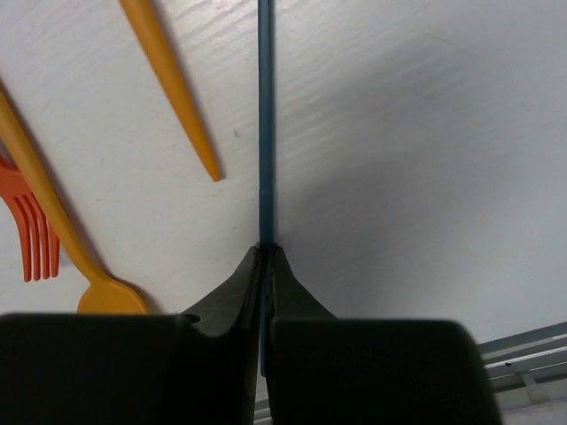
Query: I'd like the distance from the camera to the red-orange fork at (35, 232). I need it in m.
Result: The red-orange fork at (35, 232) sits 0.150 metres from the camera.
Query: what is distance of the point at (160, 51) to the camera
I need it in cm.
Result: The point at (160, 51) appears at a camera distance of 11.1 centimetres.
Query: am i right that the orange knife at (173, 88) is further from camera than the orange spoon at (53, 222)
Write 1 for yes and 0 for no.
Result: 0
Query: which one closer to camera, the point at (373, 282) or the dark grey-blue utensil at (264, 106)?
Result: Measured from the camera, the closer of the point at (373, 282) and the dark grey-blue utensil at (264, 106) is the dark grey-blue utensil at (264, 106).
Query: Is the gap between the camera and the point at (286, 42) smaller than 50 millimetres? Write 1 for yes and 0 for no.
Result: 0
